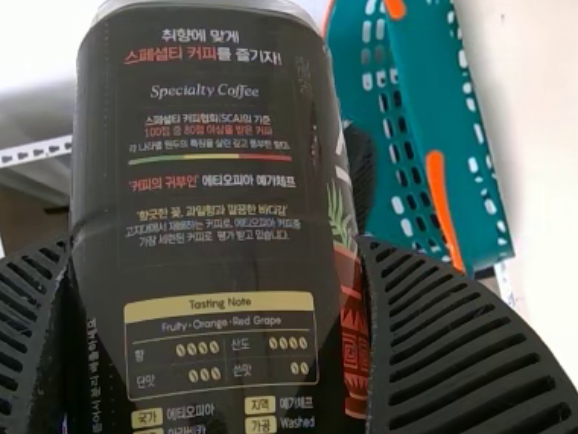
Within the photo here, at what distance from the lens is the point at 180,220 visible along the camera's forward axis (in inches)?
3.88

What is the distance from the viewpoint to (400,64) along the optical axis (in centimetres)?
54.5

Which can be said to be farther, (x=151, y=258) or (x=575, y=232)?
(x=575, y=232)

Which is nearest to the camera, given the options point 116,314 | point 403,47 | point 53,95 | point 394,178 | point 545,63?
point 116,314

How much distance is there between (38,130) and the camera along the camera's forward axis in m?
1.340

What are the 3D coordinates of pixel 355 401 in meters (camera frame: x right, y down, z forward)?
(0.011, 0.030, 0.096)

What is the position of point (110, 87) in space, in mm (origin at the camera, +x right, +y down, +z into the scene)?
(-32, -23, 108)

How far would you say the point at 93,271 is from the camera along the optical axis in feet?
0.321

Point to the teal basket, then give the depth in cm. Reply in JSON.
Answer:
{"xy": [437, 118], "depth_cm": 54.4}

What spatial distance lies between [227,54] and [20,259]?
0.174ft

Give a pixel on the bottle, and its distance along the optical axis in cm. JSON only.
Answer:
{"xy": [216, 271], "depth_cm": 9.6}

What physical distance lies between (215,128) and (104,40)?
0.094ft

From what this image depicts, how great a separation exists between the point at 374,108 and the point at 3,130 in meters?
0.888

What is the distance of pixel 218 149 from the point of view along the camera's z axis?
0.104 meters

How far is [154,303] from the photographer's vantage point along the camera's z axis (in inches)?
3.68

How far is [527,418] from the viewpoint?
0.075 meters

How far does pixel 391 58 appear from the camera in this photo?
2.598 ft

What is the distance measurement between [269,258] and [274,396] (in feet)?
0.074

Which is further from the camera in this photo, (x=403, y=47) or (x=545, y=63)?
(x=403, y=47)
